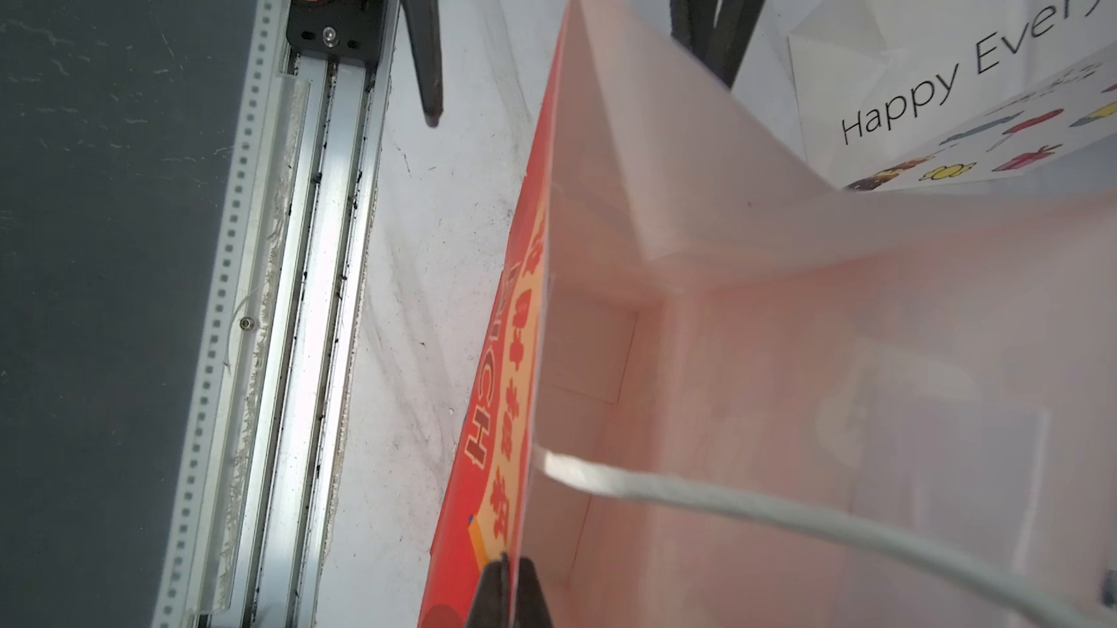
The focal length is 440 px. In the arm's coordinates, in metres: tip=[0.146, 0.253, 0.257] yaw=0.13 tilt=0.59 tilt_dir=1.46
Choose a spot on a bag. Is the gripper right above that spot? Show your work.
Bag: at (972, 56)
Going straight down, the gripper lands at: (456, 444)
Gap right in the image: about 0.297 m
Gap up in the image: about 0.227 m
Image right, in the arm's axes = (cos(yaw), sin(yaw)) = (cos(0.13), sin(0.13)) = (0.992, 0.130)
Image up, in the arm's axes = (-sin(yaw), cos(yaw)) = (-0.130, 0.992)
Move = gap right * image right + gap up * image up = 0.297 * (0.992, 0.130) + 0.227 * (-0.130, 0.992) = (0.265, 0.264) m
New position = tip + move = (0.146, 0.253) + (0.265, 0.264) = (0.411, 0.517) m
Length of the move = sqrt(0.265^2 + 0.264^2) = 0.374 m
Lined up (within 0.02 m)? 0.374 >= 0.02, so no
